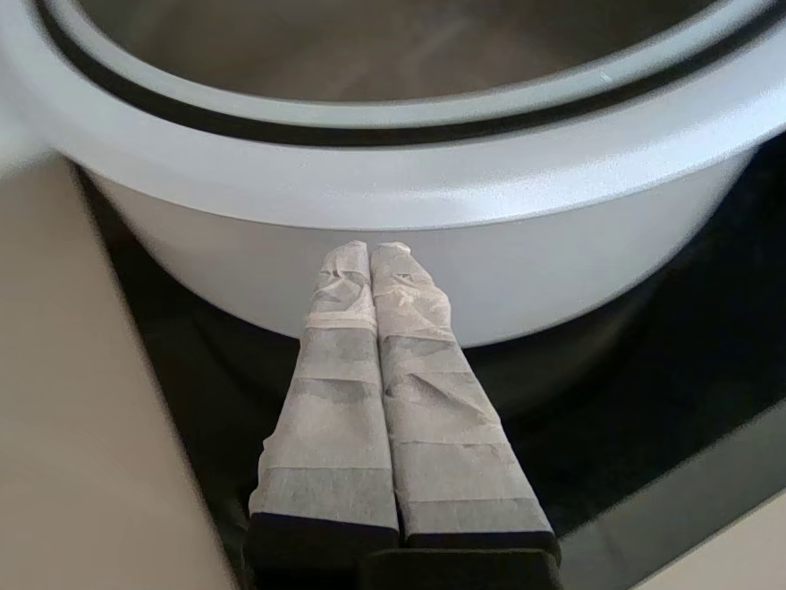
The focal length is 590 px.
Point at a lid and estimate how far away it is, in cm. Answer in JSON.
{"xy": [321, 47], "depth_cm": 35.0}
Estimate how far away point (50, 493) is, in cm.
24.4
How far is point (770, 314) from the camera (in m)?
0.236
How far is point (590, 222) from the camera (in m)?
0.181
